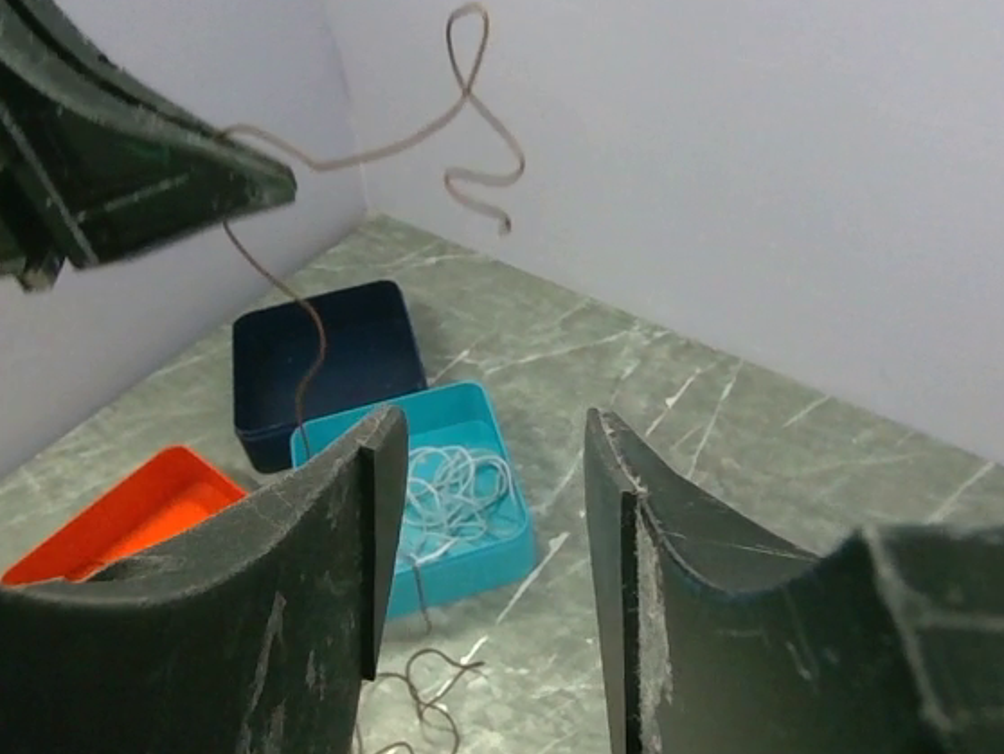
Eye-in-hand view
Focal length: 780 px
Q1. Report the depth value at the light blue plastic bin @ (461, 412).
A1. That's 76cm.

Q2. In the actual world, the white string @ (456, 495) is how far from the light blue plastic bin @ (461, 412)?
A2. The distance is about 9cm.

